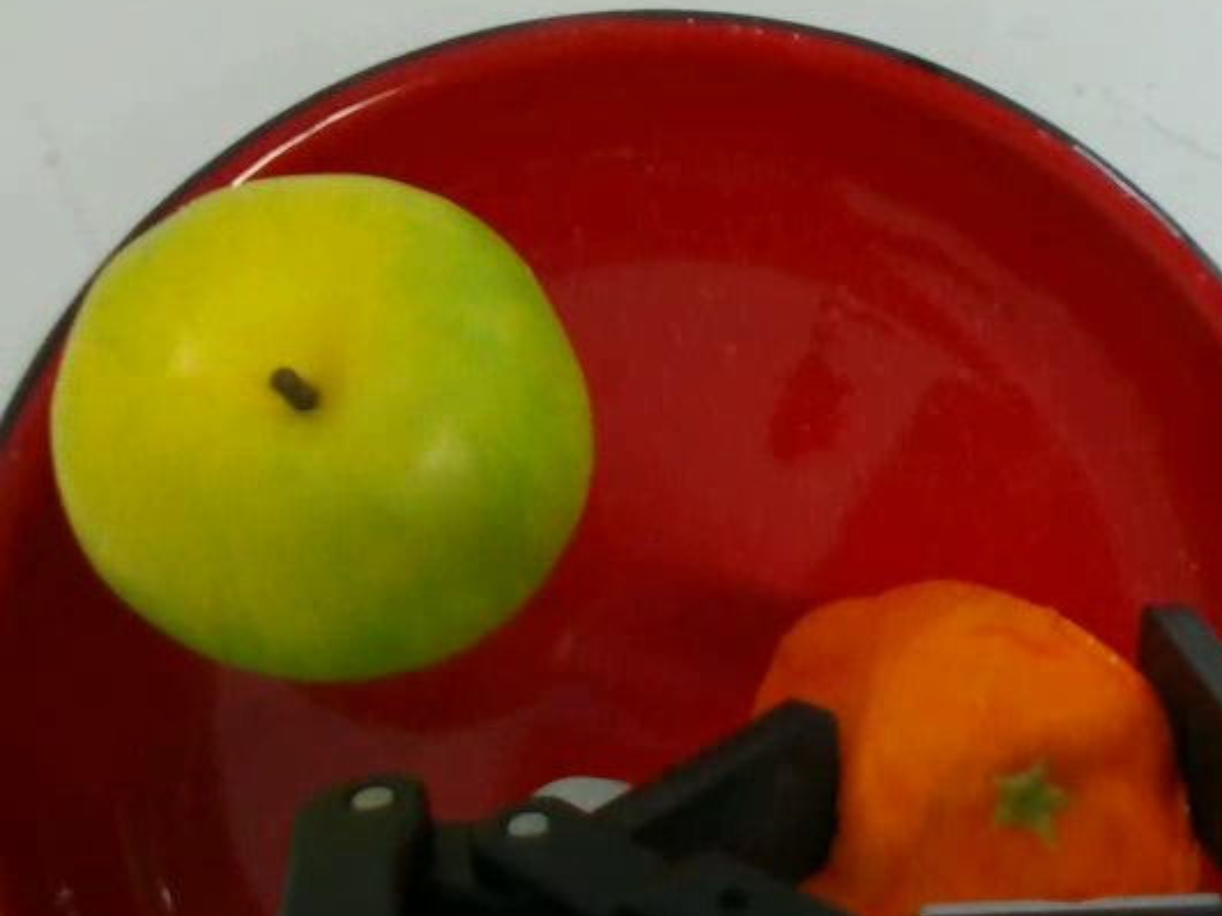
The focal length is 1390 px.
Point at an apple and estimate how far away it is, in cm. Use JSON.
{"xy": [318, 420], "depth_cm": 18.7}
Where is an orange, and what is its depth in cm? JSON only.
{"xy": [1016, 687], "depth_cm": 17.0}
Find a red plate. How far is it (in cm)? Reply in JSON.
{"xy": [921, 272], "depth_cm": 26.0}
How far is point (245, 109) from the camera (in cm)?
27.0
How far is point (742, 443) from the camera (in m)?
0.257
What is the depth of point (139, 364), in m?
0.189
